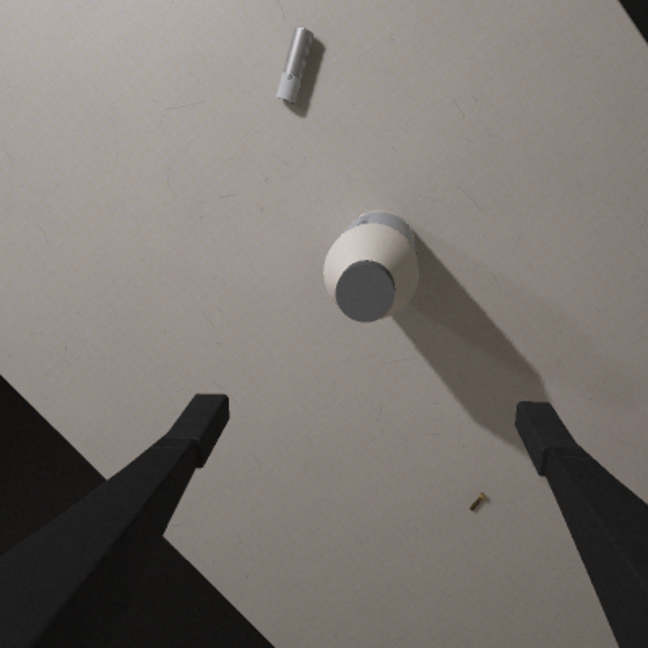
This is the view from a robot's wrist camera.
<question>Is the battery on the gripper's right or left side?</question>
<answer>Left</answer>
<question>To get my fingers lined up with point (0, 4), which way and how far do I move sideways? Roughly is fine.</question>
<answer>Left 11 inches</answer>
<question>Seen from my wrist camera, is the battery above or below my line, and how far? Roughly is fine.</question>
<answer>Up 5 inches</answer>
<question>Please estimate how far the bottle lies ahead of the gripper tips along its pointing axis. Roughly is fine.</question>
<answer>Roughly 5 inches</answer>
